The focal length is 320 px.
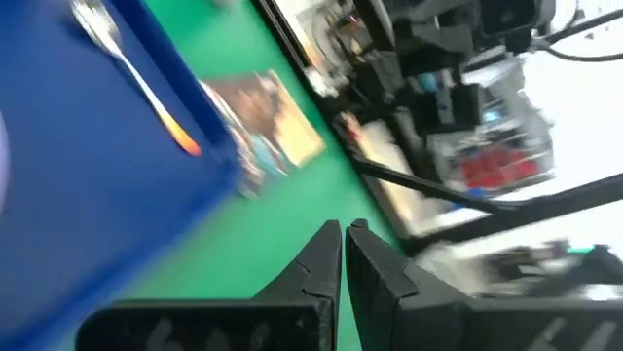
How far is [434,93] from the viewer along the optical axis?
0.987ft

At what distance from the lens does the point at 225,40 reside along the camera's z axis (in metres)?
0.53

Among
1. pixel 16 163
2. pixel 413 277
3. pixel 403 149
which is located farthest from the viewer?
pixel 403 149

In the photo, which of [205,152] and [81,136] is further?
[205,152]

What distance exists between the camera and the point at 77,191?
0.25 metres

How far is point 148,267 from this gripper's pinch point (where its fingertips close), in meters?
0.22

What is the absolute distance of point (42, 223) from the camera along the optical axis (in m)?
0.22

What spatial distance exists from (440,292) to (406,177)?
0.72 metres

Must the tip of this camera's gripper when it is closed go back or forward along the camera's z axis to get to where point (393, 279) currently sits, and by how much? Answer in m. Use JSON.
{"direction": "back", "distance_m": 0.045}

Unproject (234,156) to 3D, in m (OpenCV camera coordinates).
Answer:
(-0.101, -0.028, 0.397)

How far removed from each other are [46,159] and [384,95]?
510 mm

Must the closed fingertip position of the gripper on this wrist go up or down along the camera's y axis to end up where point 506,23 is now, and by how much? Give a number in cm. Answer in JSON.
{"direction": "up", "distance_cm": 14.5}

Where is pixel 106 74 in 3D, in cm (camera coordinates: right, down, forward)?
(-20.6, -10.3, 30.9)

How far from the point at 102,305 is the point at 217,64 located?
374 millimetres

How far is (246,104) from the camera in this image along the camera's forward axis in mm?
508

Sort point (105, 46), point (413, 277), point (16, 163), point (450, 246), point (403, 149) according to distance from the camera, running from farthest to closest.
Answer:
point (403, 149) → point (450, 246) → point (105, 46) → point (16, 163) → point (413, 277)

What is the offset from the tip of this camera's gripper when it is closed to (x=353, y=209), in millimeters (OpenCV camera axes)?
(75, 47, 568)

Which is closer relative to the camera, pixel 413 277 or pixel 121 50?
pixel 413 277

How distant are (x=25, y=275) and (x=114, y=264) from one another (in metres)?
0.05

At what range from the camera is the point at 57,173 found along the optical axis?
0.24m

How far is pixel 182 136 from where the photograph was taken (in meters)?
0.35

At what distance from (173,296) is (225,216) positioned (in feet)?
0.36

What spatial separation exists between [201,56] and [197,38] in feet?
0.12

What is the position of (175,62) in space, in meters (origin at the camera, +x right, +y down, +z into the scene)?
(-0.156, -0.130, 0.354)

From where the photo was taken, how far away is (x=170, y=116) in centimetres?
34.8

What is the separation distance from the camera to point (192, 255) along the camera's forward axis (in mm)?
312

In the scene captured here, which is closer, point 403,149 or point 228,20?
point 228,20
